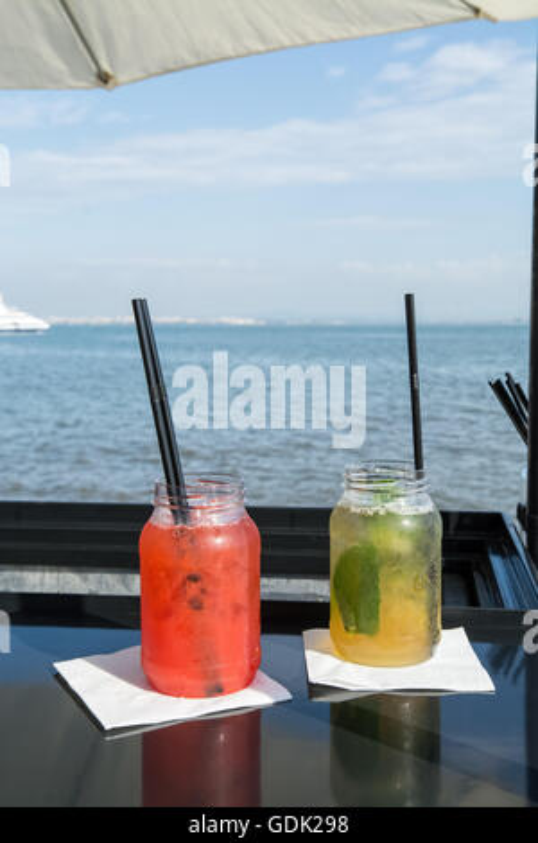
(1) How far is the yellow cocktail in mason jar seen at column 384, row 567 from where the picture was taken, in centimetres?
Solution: 83.9 cm
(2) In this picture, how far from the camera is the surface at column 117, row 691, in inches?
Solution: 32.1 in
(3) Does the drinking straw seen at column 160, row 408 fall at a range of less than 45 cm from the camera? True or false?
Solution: false
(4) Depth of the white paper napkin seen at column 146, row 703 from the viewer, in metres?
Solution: 0.798 m
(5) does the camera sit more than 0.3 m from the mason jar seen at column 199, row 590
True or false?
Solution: true
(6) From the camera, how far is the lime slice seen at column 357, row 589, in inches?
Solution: 33.2 in
